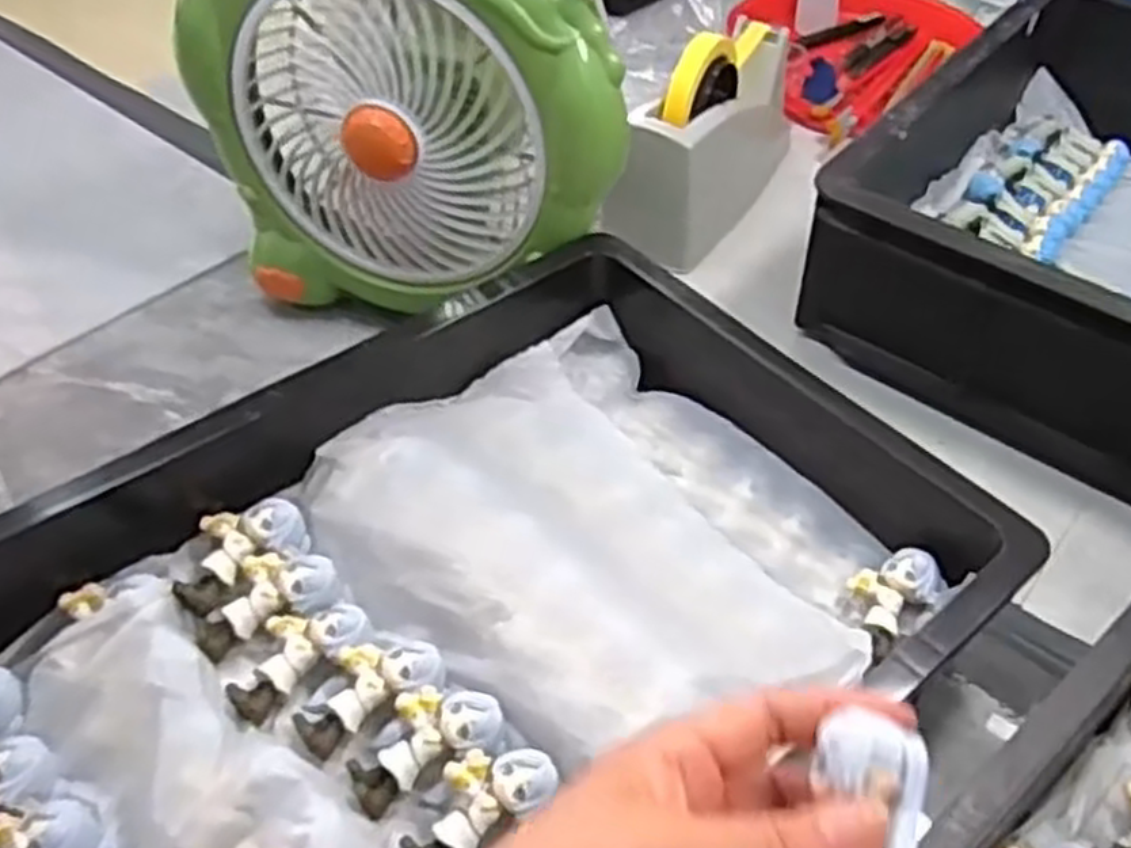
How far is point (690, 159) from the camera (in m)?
0.71
